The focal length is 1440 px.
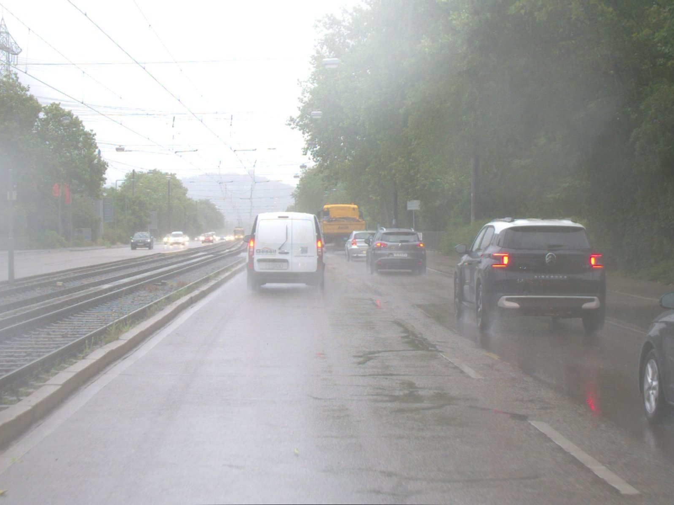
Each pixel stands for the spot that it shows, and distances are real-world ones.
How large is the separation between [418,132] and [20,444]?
7009 cm

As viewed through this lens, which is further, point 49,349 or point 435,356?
point 49,349

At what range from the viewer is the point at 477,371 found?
14877mm

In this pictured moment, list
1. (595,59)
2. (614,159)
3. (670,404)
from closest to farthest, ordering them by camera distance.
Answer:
1. (670,404)
2. (595,59)
3. (614,159)

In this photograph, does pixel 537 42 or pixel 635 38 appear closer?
pixel 635 38

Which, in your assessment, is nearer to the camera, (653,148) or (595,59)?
(653,148)

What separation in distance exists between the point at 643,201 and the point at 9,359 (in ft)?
77.2

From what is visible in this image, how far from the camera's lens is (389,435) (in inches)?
397

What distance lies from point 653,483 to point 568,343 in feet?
31.3

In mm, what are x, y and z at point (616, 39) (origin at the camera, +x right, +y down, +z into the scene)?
(6835, -5182, 35425)

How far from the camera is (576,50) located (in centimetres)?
3882

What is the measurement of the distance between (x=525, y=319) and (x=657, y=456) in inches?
398

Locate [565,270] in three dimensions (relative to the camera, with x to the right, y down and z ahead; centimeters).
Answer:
(307, 24, 1950)

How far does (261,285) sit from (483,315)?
10257 mm

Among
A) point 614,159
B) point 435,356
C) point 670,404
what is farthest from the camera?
point 614,159

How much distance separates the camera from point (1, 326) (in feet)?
77.5

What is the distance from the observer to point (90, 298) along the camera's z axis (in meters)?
32.5

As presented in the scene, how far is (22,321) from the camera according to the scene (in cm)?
2498

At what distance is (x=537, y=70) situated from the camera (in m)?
39.3

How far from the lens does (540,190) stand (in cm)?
5848

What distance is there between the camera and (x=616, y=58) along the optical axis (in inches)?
1393

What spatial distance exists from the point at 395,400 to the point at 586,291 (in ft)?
26.6

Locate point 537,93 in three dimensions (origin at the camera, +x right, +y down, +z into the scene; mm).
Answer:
(5430, -4282, 39162)
